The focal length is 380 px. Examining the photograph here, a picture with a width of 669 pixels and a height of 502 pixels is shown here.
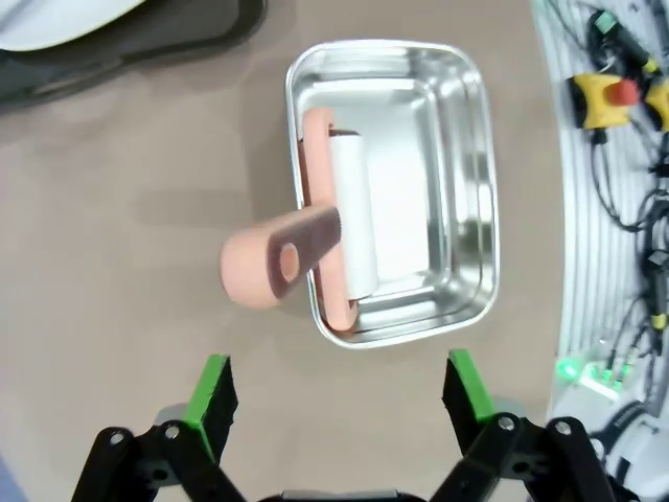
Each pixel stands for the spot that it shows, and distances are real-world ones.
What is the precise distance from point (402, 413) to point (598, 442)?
1.277ft

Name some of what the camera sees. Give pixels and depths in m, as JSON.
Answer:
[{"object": "pink handle", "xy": [280, 260], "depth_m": 0.110}, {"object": "pan", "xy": [434, 199], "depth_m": 0.281}]

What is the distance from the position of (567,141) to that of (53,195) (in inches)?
24.12

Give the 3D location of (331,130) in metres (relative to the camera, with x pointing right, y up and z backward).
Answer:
(-0.001, 0.075, -0.219)

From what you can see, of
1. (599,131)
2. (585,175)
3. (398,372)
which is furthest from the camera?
(585,175)

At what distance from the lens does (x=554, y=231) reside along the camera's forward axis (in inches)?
12.23

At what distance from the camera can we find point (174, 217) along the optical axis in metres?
0.247

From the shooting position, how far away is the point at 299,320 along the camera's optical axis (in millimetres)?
277

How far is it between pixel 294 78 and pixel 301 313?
0.532 feet

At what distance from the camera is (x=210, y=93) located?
0.782 feet

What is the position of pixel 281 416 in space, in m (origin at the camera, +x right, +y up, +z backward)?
(-0.042, -0.129, -0.287)

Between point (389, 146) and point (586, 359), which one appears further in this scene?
point (586, 359)

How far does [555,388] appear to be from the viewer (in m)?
0.531

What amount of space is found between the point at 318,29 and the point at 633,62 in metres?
0.589

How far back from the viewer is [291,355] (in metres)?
0.280

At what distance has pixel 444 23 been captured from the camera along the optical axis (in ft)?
0.853

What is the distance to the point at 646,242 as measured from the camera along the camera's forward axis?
528 mm

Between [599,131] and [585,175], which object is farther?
[585,175]
